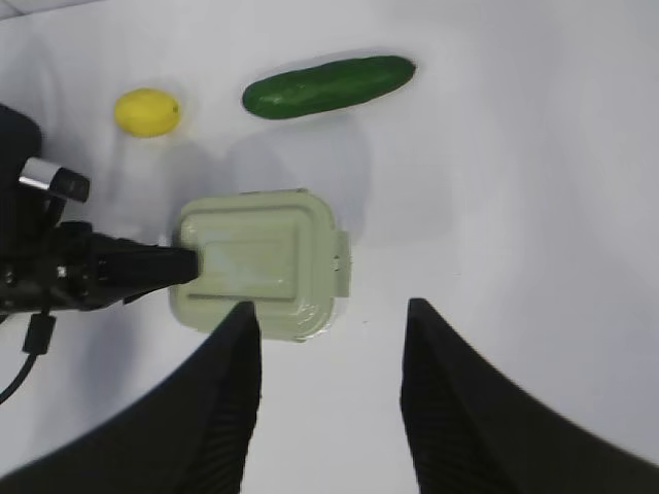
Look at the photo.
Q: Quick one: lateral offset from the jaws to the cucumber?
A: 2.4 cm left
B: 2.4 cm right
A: B
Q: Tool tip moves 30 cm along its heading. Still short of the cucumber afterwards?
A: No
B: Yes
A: B
